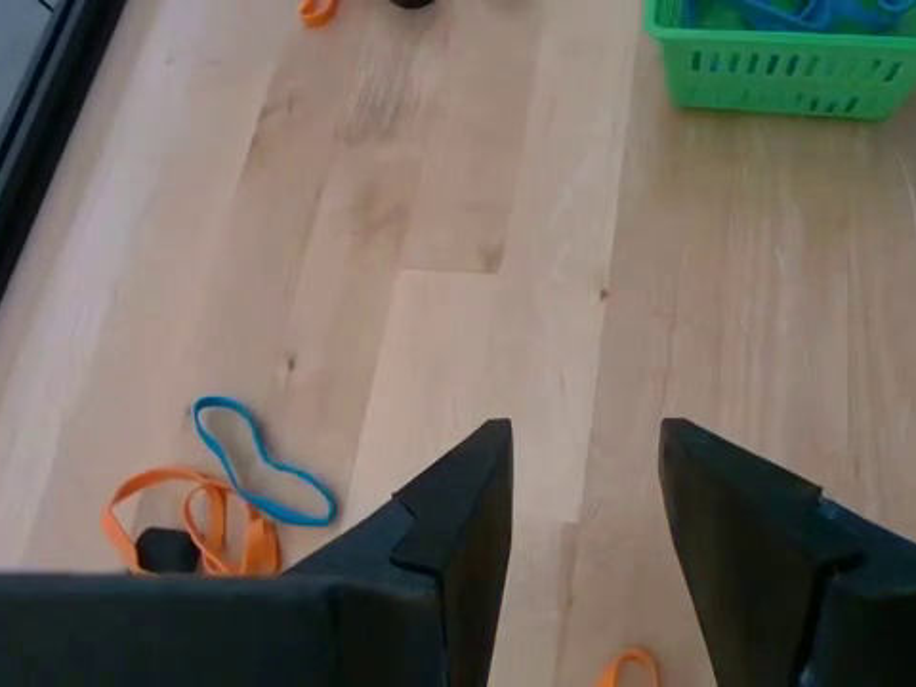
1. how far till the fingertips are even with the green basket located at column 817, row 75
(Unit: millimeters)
about 157 millimeters
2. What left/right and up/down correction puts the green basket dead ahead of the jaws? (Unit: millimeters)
right 97 millimeters, then up 74 millimeters
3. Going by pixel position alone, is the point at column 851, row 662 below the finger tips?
yes
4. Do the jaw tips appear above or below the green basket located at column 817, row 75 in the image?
below
